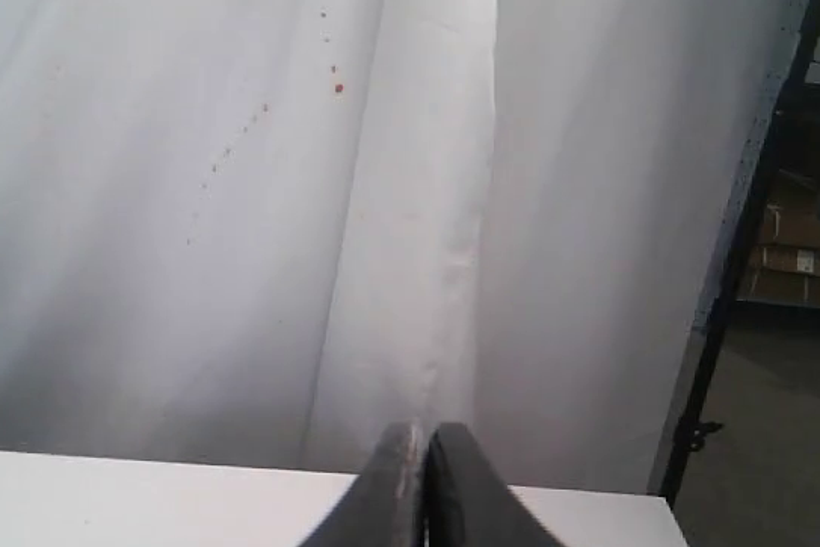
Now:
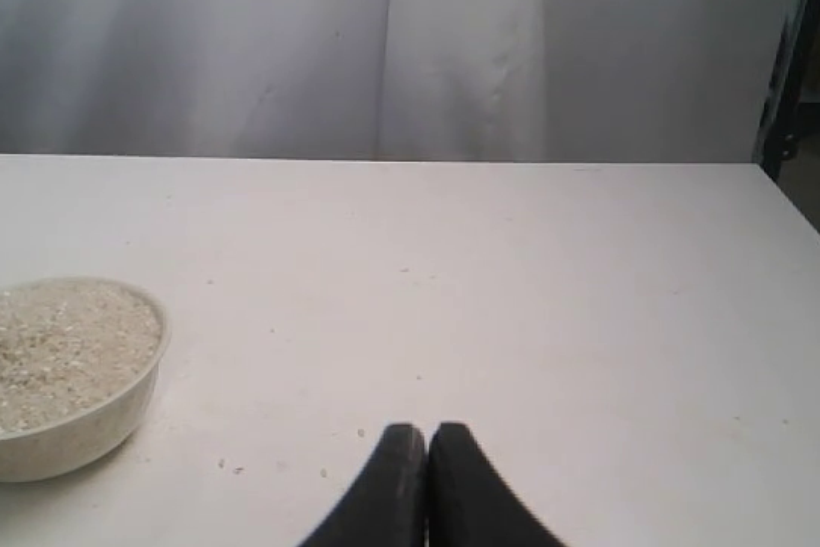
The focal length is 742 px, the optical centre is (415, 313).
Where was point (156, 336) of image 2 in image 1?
out of view
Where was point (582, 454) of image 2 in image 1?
out of view
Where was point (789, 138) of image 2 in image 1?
[696, 434]
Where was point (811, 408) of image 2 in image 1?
out of view
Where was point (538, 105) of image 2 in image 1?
[465, 400]
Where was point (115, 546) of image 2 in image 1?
out of view
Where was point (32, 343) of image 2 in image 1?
out of view
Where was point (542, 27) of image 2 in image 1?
[471, 337]
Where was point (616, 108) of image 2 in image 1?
[538, 406]
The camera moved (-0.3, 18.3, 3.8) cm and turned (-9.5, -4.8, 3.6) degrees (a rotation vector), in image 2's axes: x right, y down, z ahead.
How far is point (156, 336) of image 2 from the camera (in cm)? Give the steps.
Same point in image 1: out of view, so can't triangulate
Depth ≈ 36.5 cm
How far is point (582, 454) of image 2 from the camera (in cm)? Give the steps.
Same point in image 1: out of view, so can't triangulate
Depth ≈ 37.9 cm
